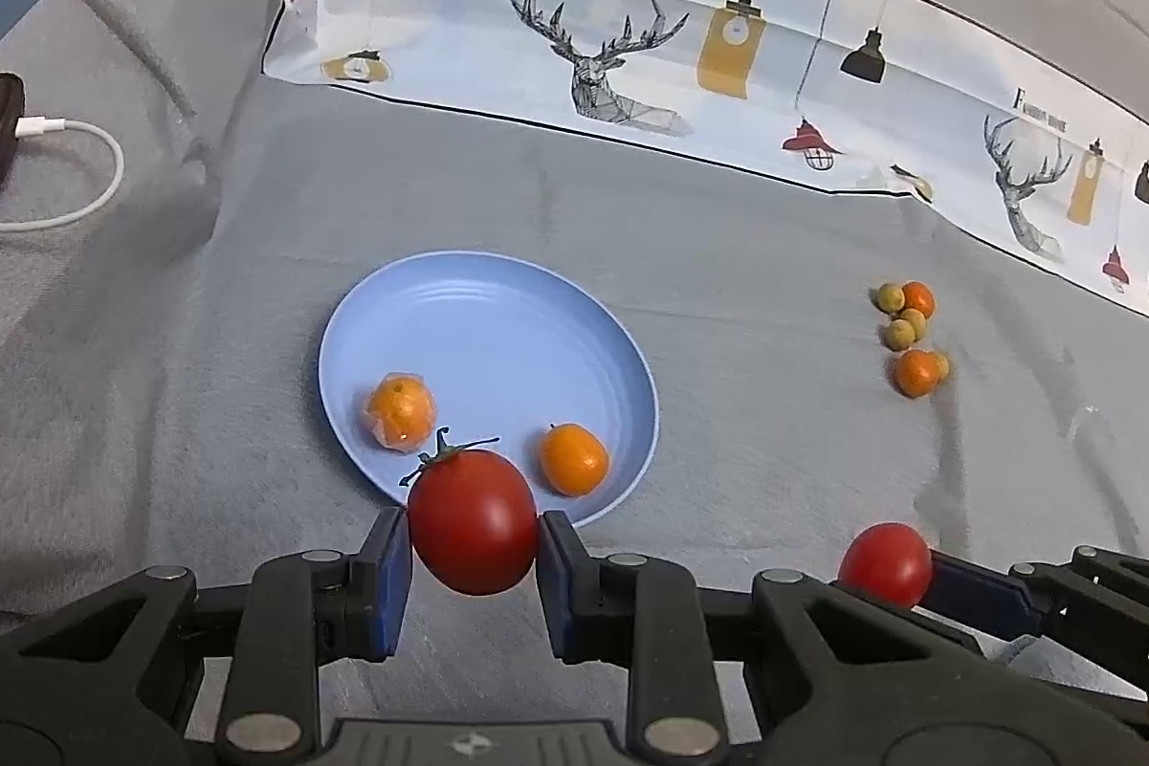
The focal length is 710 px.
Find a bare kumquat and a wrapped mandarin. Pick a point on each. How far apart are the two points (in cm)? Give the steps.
Bare kumquat: pixel (572, 459), depth ≈ 36.8 cm
Wrapped mandarin: pixel (400, 411), depth ≈ 35.3 cm
Gap across the image ≈ 9.2 cm
Depth gap = 36.8 - 35.3 = 1.5 cm
Distance = √(gap across the image² + depth gap²) = √(9.2² + 1.5²) = 9.3 cm
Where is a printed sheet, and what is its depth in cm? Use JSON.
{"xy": [690, 31], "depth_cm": 66.6}
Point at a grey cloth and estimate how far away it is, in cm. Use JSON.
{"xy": [116, 384], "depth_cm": 31.2}
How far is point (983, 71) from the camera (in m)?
0.643
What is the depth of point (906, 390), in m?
0.490
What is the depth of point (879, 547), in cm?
17.2
